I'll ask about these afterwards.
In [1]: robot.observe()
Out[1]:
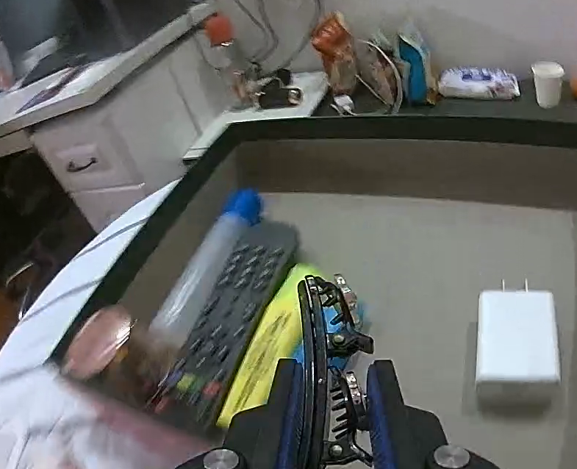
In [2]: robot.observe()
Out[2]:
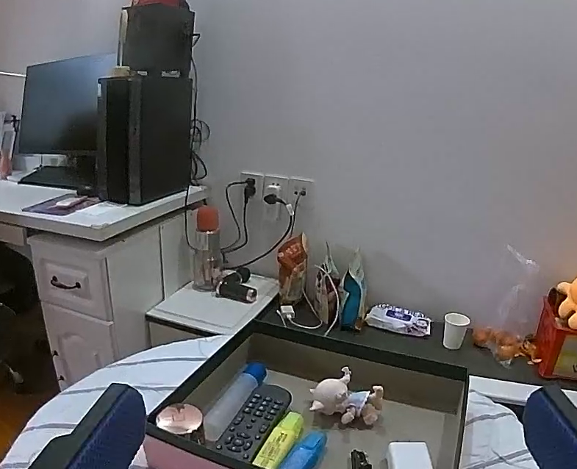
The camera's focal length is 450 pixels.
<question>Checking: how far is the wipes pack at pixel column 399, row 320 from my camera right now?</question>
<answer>~50.7 inches.</answer>
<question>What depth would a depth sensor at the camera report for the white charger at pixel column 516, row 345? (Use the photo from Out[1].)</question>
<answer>~7.0 inches.</answer>
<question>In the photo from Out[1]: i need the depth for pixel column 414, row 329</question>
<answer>~9.0 inches.</answer>
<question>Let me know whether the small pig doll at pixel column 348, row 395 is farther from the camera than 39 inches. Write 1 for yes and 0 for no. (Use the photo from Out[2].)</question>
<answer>0</answer>
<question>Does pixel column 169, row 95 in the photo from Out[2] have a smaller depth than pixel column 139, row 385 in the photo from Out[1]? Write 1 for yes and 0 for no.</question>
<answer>0</answer>
